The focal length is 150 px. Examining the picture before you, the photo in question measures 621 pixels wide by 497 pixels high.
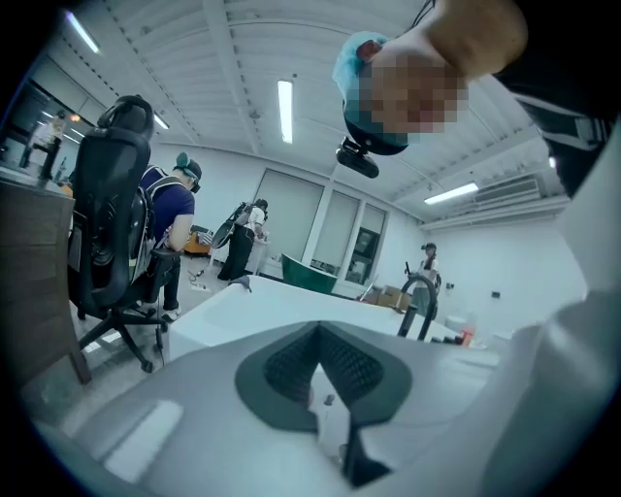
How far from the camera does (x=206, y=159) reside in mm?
2868

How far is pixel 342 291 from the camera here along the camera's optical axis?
3.31m

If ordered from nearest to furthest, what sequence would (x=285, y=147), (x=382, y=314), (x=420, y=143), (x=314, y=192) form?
1. (x=382, y=314)
2. (x=420, y=143)
3. (x=285, y=147)
4. (x=314, y=192)

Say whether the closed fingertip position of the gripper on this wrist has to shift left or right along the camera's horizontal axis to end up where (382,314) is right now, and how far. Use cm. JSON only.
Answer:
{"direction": "right", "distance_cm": 52.9}

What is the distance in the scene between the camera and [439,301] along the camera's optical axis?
2.67 m

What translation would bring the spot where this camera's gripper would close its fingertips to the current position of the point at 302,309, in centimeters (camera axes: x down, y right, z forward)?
(32.7, -8.2, 76.1)

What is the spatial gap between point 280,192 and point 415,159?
2.81 metres

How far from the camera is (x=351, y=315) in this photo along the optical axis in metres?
0.94

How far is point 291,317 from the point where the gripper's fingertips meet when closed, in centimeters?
80.9

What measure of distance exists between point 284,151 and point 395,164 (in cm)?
233.1

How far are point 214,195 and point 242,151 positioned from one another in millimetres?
1215

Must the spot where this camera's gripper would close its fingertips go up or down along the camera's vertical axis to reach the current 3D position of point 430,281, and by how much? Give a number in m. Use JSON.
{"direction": "down", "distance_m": 0.062}

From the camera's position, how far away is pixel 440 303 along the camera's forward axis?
262.1 centimetres

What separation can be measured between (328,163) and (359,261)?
245.2cm

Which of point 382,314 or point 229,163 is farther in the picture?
point 229,163

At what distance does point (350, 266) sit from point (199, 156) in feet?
15.95

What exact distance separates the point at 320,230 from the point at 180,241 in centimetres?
287.3

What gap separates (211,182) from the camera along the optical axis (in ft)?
9.54

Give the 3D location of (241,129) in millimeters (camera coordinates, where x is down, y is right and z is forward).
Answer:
(-2459, -1505, 2330)

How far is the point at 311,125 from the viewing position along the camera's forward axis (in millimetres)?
1994

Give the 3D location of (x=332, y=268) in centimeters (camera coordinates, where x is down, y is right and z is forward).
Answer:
(47.5, 43.4, 342.9)

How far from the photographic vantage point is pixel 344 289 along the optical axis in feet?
10.91

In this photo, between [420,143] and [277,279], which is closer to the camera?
[420,143]

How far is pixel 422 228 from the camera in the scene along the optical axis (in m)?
3.53

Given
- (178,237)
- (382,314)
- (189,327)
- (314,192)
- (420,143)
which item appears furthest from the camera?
(314,192)

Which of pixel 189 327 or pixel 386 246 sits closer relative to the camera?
pixel 189 327

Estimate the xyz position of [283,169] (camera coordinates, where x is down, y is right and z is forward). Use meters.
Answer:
(-1.900, -0.725, 3.206)
